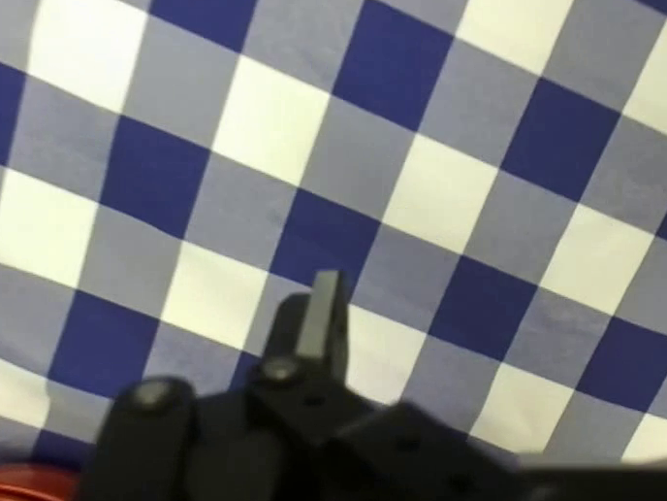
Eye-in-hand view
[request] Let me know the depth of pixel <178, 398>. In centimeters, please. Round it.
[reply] roughly 11 cm
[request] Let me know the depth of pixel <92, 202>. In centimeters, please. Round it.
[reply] roughly 32 cm
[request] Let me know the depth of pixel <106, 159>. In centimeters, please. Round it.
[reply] roughly 31 cm
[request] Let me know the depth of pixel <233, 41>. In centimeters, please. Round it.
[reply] roughly 29 cm
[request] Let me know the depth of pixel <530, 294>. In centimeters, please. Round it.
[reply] roughly 32 cm
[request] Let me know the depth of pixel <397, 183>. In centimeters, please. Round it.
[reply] roughly 31 cm
